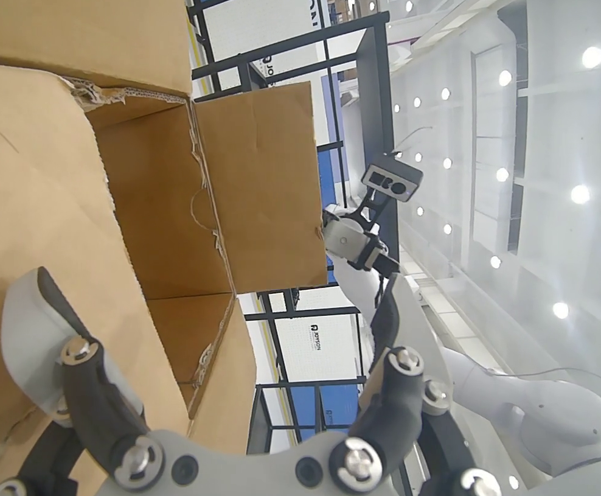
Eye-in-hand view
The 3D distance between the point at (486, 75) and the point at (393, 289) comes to 542.4 cm.
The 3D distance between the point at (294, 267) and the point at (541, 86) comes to 479.5 cm.
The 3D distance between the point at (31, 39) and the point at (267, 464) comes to 17.2 cm.
